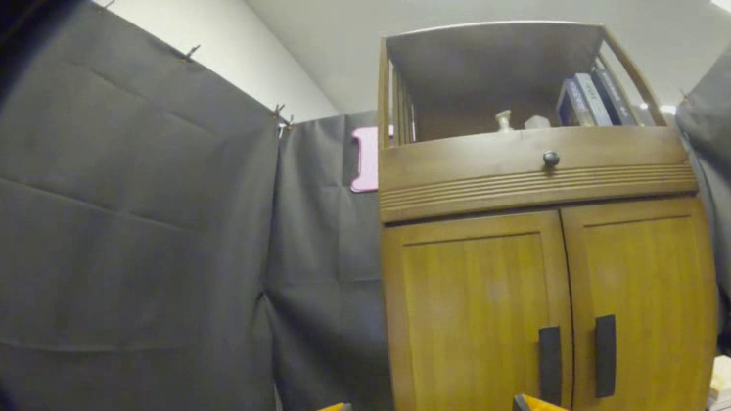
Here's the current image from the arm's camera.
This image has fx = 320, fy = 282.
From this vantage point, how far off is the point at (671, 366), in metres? 0.248 m, roughly.
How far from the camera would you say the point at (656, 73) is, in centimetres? It's 48.6 cm away.
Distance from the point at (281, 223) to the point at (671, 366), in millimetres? I'd say 1347 mm.
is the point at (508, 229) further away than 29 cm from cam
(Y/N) Y
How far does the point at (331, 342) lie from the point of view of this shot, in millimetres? It's about 1035 mm away.
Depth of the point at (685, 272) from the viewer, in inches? The camera is 11.6 in from the point at (685, 272).
